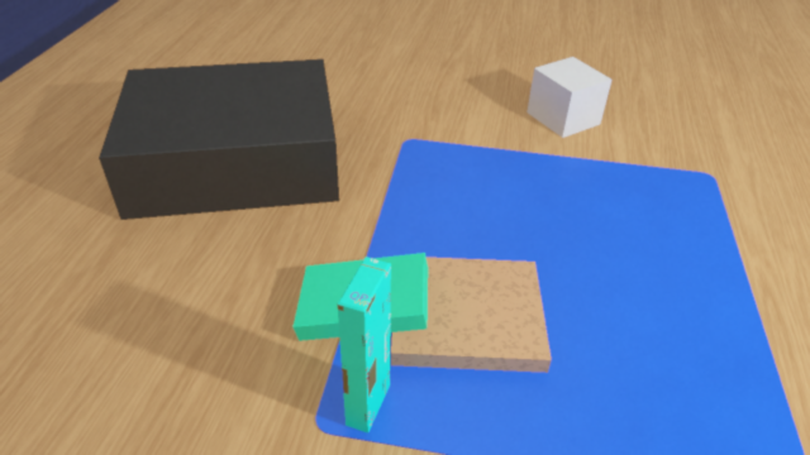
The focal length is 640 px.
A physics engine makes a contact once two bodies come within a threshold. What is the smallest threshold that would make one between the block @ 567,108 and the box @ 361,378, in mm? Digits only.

282

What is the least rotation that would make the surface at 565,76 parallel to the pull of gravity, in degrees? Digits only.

90

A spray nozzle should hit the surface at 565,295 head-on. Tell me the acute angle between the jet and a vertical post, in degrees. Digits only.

0

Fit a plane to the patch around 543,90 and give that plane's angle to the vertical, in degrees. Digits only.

0

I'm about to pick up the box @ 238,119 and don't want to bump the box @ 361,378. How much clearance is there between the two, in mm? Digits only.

155

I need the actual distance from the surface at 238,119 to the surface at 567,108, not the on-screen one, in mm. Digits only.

256

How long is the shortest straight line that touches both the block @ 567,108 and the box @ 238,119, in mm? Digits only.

172

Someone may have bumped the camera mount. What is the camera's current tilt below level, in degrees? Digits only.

41

